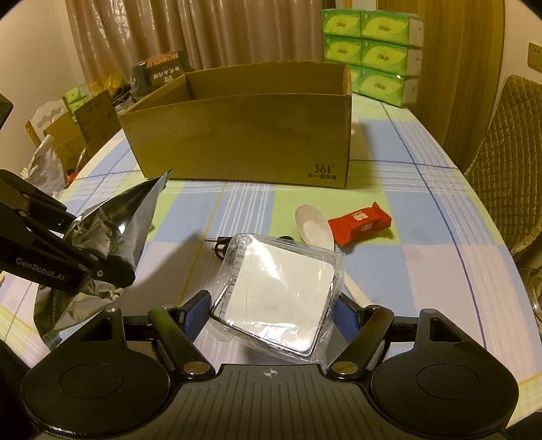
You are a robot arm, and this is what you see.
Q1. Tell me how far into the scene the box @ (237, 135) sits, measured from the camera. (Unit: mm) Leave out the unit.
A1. 292

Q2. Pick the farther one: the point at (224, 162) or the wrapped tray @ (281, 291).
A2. point at (224, 162)

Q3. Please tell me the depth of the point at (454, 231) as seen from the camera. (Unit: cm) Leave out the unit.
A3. 25

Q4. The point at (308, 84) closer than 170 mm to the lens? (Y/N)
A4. N

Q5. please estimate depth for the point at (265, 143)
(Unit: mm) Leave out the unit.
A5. 292

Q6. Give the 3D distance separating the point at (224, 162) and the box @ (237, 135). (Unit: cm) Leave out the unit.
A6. 5

